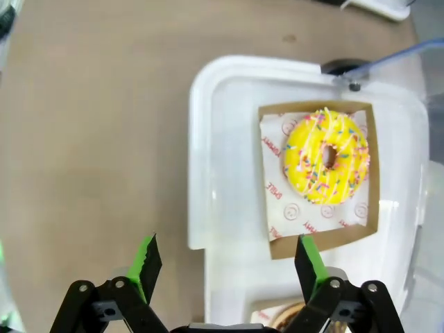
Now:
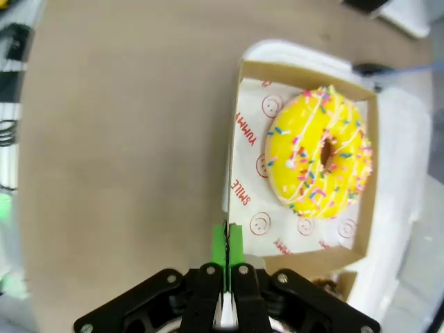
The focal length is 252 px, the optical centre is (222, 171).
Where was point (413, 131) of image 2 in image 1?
[407, 125]
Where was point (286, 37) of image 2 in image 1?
[246, 48]
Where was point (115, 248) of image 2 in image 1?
hidden
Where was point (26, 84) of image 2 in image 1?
out of view
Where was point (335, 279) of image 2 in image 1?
hidden
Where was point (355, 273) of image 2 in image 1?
hidden
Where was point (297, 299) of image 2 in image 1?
on the gripper
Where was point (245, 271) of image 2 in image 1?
on the gripper
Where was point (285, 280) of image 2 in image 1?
on the gripper
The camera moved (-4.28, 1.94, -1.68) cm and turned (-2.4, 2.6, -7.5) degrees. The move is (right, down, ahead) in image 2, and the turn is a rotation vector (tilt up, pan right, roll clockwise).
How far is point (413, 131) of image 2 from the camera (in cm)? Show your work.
In image 1: (407, 125)
Lens distortion: too large to triangulate
Depth by eye ≈ 29.8 cm
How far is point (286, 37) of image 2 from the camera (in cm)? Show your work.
In image 1: (246, 48)
Lens distortion: too large to triangulate
Depth by eye ≈ 25.6 cm
